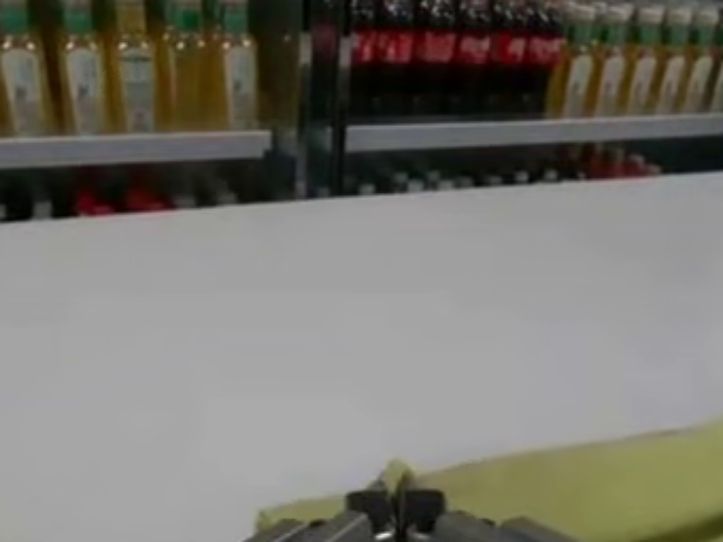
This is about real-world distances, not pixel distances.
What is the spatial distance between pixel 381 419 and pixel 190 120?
0.82 metres

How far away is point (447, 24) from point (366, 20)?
142mm

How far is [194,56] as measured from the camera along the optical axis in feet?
3.37

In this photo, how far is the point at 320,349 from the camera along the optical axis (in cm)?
38.3

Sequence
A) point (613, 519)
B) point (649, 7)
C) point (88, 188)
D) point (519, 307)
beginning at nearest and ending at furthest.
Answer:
point (613, 519)
point (519, 307)
point (88, 188)
point (649, 7)

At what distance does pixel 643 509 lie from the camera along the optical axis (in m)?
0.28

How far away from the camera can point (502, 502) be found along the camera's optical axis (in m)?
0.28

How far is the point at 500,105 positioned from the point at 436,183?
0.617 feet

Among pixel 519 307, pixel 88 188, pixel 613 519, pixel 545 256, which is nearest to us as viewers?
pixel 613 519

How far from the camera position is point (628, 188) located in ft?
2.31

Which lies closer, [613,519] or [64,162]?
[613,519]

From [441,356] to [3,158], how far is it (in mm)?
779

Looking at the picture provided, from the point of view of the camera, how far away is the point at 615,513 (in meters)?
0.28

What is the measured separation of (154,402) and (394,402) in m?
0.12

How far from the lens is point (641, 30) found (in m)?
1.32

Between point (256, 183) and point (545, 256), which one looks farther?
point (256, 183)

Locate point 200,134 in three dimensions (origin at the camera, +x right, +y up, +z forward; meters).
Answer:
(-0.233, 0.195, 1.032)

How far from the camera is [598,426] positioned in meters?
0.34

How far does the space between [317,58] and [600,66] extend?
1.936ft

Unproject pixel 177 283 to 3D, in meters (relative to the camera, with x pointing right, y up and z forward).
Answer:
(-0.115, -0.008, 0.438)

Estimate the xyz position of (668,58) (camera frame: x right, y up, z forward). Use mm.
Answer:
(577, 396, 1358)

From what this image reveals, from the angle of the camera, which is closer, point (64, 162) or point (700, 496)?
point (700, 496)

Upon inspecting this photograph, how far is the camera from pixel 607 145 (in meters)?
1.66
